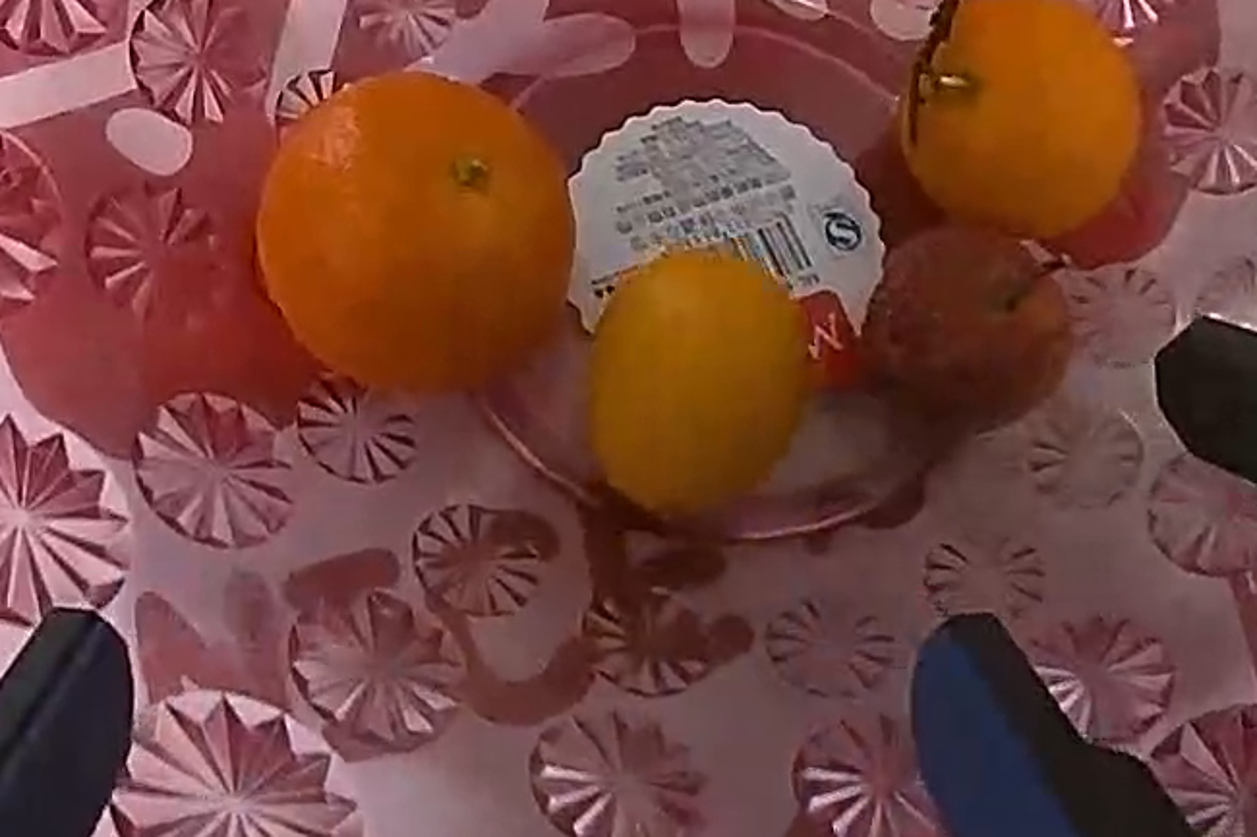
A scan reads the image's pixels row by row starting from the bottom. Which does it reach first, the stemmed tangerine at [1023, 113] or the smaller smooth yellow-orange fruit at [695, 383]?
The smaller smooth yellow-orange fruit

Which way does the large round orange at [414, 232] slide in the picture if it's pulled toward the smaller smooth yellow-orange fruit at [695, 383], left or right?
Right

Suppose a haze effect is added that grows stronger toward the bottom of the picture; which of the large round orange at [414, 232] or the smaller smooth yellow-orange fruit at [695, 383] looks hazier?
The smaller smooth yellow-orange fruit

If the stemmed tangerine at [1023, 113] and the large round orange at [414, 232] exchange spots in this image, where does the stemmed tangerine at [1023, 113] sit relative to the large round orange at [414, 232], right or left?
Left

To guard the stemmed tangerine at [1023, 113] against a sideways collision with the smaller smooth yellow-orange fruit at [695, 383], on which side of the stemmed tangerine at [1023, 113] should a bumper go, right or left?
Left

